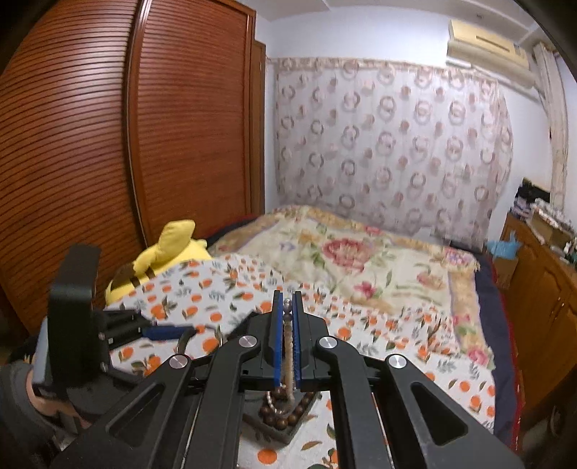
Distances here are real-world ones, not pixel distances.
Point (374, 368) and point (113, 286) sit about sixty-nine centimetres from each other.
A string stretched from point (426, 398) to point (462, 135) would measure two hundred nine centimetres.
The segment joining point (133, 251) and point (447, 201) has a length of two hundred twenty-three centimetres.
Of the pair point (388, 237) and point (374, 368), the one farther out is point (388, 237).
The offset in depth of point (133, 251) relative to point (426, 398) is seventy-four centimetres.
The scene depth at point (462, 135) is one hundred twenty-five centimetres.
